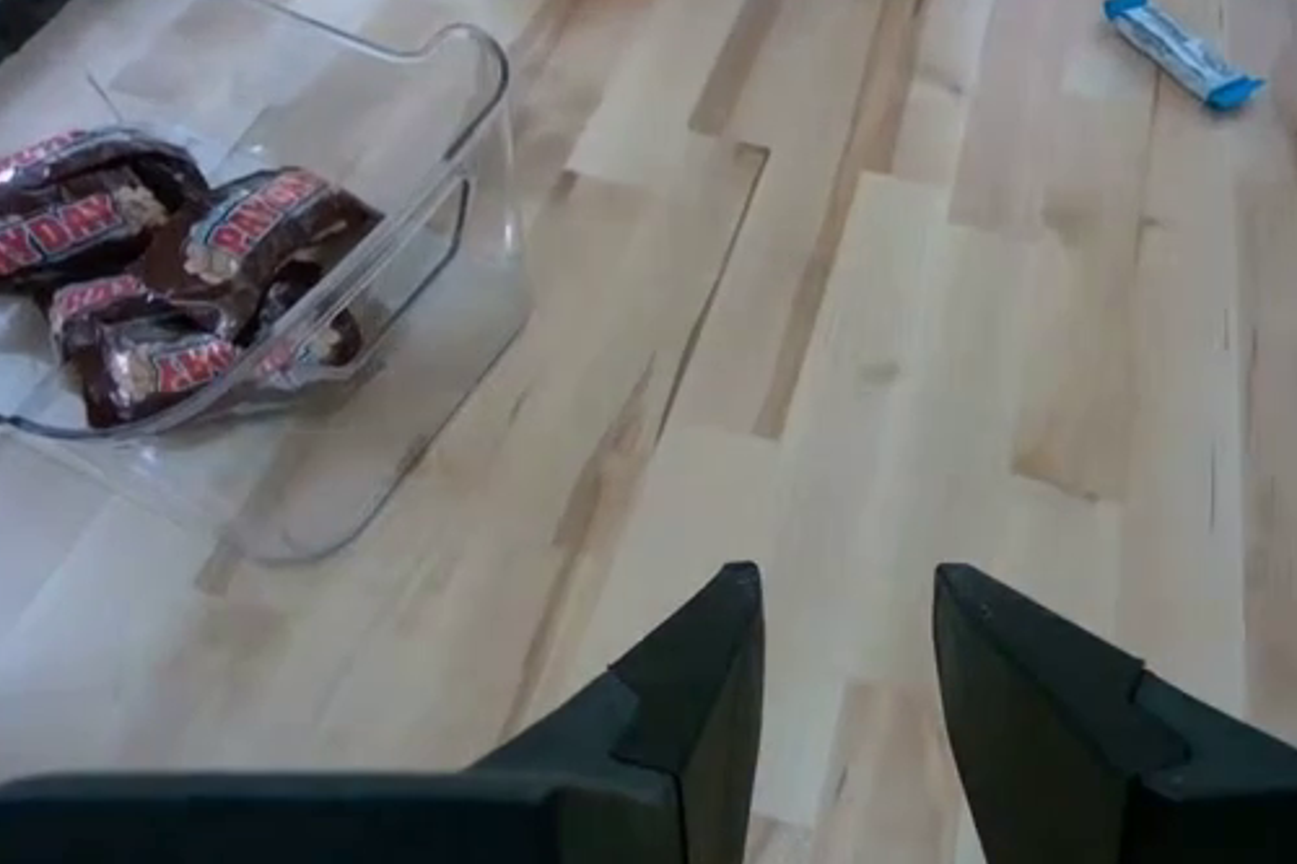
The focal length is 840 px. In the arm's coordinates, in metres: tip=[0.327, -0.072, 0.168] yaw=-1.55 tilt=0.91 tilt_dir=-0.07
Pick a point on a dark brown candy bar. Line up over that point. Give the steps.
Dark brown candy bar: at (73, 234)
Spot straight below the gripper: (750, 812)
Error right in the picture ≈ -0.256 m
Error up in the picture ≈ 0.191 m
Picture right, in the arm's axes = (cos(yaw), sin(yaw)) = (cos(-1.55), sin(-1.55)) = (0.021, -1.000)
Picture up, in the arm's axes = (-sin(yaw), cos(yaw)) = (1.000, 0.021)
Move = error right × picture right + error up × picture up = -0.256 × (0.021, -1.000) + 0.191 × (1.000, 0.021) = (0.186, 0.260) m
New position = tip + move = (0.327, -0.072) + (0.186, 0.260) = (0.513, 0.188) m
Length of the move = √(0.186² + 0.260²) = 0.320 m
Already lined up (within 0.02 m)? 0.320 ≥ 0.02, so no
